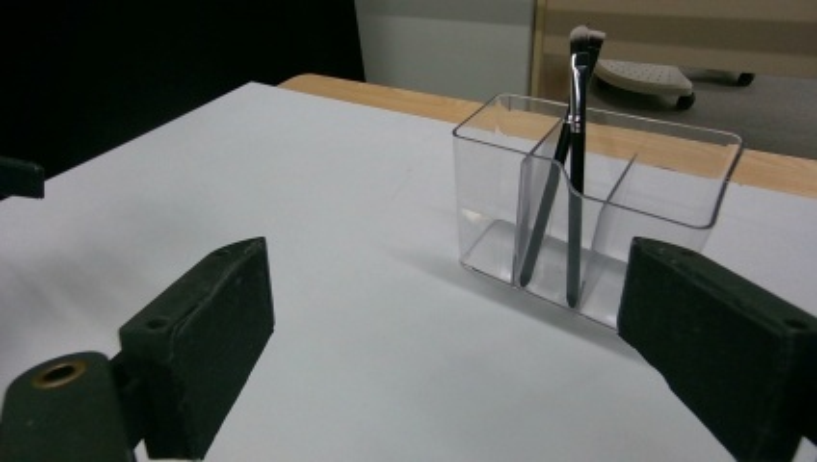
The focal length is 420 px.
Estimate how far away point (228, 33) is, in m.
1.190
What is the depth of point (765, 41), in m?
1.047
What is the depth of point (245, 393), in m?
0.234
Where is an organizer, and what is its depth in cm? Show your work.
Pixel: (659, 164)
Endpoints: (456, 192), (707, 237)
Span in pixels = sqrt((707 - 456)**2 + (237 - 192)**2) = 255 px
Actual span ~ 12.5 cm
Distance = focal length * actual span / span in pixels = 420 * 12.5 / 255 = 20.6 cm
